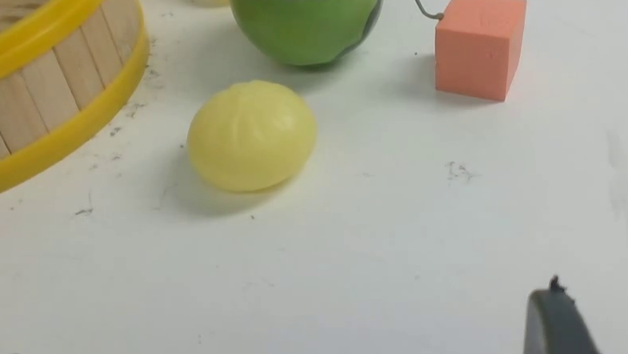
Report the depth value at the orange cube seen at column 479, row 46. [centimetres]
About 33.1 cm.
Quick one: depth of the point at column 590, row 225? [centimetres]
About 28.6 cm.
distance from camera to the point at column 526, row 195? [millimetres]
About 301 mm.
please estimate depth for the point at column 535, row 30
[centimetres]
About 38.2 cm.
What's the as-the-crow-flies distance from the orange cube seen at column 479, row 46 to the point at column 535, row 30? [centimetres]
About 6.8 cm.
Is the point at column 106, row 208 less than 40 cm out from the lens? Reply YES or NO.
YES.
